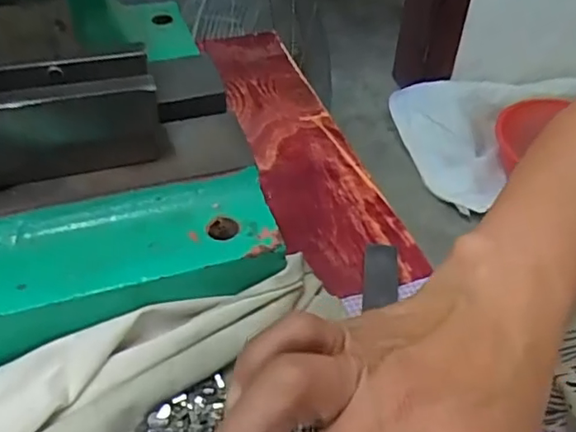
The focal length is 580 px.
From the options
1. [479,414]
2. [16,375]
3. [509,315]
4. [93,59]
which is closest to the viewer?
[479,414]

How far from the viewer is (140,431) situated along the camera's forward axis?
239mm

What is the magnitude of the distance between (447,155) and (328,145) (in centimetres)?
124.9

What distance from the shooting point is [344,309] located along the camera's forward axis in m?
0.296

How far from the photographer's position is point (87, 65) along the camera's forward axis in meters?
0.260

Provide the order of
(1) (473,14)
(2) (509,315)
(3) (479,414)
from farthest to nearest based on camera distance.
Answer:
(1) (473,14) → (2) (509,315) → (3) (479,414)

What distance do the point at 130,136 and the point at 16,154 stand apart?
4.9cm

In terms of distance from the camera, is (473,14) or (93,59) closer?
(93,59)

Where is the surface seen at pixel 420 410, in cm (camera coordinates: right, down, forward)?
(4.0, 5.8, 17.4)

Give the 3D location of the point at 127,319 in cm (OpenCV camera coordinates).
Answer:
(-6.9, 4.4, 24.8)

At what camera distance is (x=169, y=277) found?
25.0 cm

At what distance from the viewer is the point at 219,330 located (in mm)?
257

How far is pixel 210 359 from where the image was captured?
0.824 ft

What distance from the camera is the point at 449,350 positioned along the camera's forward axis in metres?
0.192

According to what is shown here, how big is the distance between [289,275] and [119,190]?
88mm

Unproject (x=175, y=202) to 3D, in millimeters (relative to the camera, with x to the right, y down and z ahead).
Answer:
(-53, -6, 271)

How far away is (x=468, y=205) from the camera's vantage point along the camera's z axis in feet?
4.563

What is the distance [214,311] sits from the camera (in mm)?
258

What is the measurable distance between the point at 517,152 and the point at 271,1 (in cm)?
69.1

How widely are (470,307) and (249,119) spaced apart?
0.256m

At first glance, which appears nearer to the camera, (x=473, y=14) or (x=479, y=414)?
(x=479, y=414)

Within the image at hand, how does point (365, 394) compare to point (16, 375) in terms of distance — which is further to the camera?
point (16, 375)

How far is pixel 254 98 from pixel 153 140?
176 millimetres
